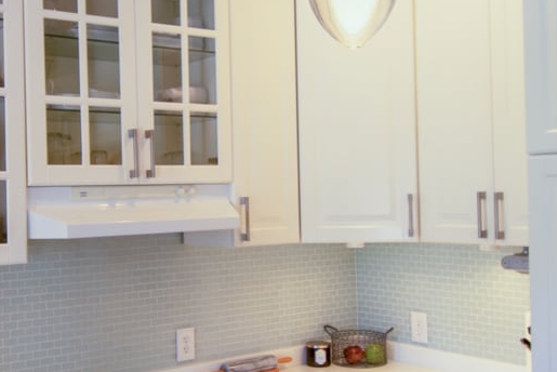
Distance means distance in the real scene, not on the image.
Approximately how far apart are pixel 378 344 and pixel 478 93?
1.14 meters

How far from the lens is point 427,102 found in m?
2.56

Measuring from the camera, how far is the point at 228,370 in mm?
2725

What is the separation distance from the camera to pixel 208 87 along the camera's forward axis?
8.04ft

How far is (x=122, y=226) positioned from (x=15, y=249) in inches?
11.9

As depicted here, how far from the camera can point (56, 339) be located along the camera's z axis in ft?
7.71

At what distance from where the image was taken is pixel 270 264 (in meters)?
3.00

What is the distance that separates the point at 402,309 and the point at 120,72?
1577 mm

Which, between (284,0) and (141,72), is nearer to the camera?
(141,72)

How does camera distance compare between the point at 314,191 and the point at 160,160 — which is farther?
the point at 314,191

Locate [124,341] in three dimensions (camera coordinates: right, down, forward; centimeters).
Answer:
(-53, 54, 253)

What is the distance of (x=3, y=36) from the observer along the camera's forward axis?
1979 mm

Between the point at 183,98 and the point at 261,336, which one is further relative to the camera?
the point at 261,336

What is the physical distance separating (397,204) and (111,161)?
1.00 metres

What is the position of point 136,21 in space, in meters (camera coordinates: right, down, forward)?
(-0.43, -0.50, 2.25)

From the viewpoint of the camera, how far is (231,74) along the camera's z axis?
2.51 metres

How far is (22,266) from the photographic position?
2277 mm

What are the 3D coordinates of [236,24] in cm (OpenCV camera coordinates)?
(-15, -54, 253)

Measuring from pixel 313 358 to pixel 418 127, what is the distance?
41.4 inches

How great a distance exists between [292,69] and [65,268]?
1.06 meters

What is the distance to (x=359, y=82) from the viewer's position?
2.66 metres
